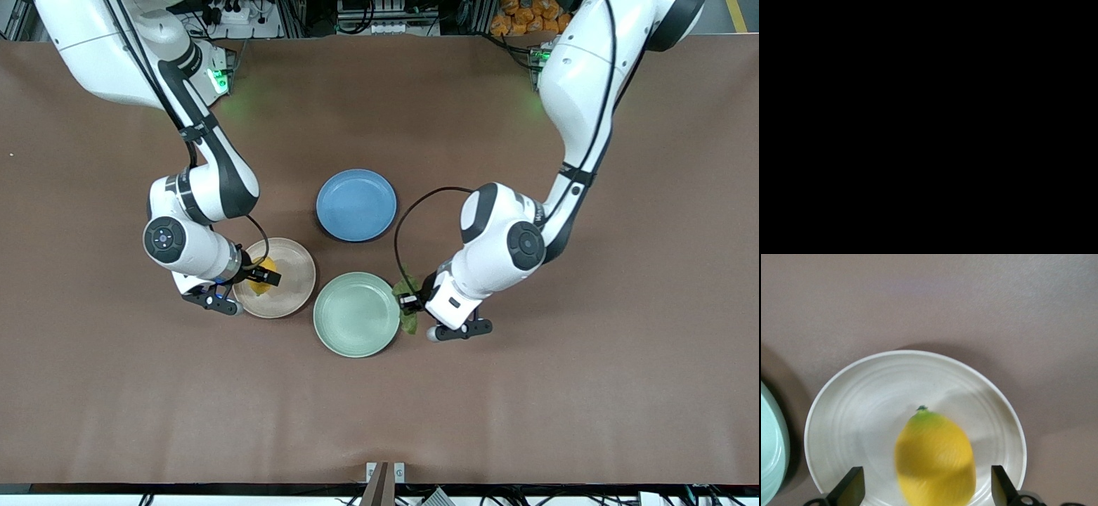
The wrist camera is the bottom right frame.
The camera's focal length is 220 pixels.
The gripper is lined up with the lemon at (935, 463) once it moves 0.6 centimeters right and 1.0 centimeters up.
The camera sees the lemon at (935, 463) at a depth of 15.2 centimeters.
